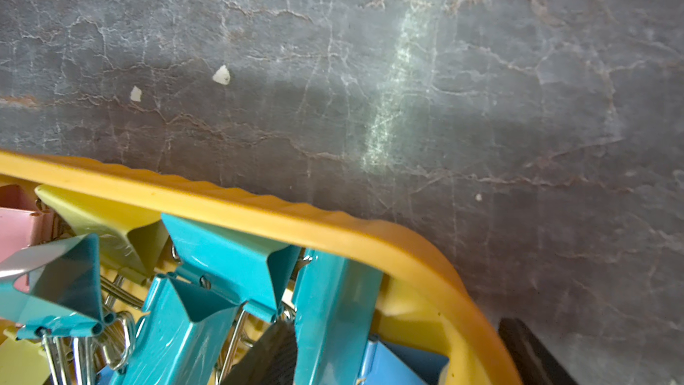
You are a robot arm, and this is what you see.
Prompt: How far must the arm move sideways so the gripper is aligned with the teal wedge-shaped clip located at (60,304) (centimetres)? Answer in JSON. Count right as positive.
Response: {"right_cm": -11.7}

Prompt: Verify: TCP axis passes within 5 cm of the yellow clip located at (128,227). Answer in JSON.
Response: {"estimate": false}

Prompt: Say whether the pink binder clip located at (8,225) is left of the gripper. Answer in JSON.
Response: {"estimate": true}

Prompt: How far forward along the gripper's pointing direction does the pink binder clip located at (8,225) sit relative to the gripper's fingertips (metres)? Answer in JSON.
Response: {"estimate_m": 0.047}

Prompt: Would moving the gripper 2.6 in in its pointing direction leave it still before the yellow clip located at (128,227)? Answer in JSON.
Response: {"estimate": false}

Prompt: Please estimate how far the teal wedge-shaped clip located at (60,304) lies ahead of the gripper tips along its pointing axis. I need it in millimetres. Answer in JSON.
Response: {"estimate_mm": 17}

